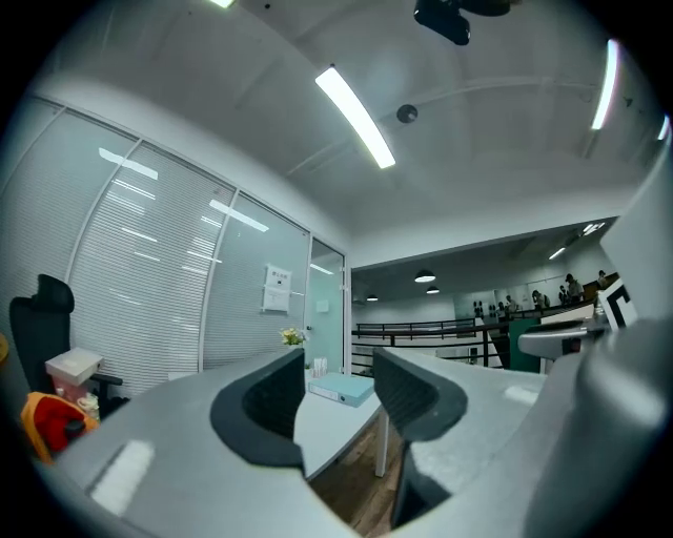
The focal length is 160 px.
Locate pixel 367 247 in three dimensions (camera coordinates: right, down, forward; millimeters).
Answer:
(543, -442, 2816)

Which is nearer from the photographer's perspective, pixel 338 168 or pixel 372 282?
pixel 338 168

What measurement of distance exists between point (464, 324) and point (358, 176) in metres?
6.376

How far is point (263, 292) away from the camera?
145.1cm

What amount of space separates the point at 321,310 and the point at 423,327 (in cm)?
504.2

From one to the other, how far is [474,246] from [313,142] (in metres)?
2.717

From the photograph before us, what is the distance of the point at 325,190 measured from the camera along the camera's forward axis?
2.569 meters

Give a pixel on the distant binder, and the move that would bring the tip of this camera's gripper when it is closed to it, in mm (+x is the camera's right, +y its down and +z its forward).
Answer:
(342, 386), offset (17, 547, 617)

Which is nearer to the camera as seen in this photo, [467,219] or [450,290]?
[467,219]

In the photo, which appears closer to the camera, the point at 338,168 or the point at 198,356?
the point at 198,356

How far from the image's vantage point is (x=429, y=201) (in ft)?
7.576

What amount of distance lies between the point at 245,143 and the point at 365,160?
1755mm

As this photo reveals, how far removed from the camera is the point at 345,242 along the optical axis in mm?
2839

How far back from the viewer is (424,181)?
95.42 inches

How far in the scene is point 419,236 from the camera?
7.571ft

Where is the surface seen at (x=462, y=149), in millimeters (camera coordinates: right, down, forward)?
(1955, -1923, 1731)

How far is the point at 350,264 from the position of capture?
9.474 ft

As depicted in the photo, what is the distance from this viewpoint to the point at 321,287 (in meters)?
2.821
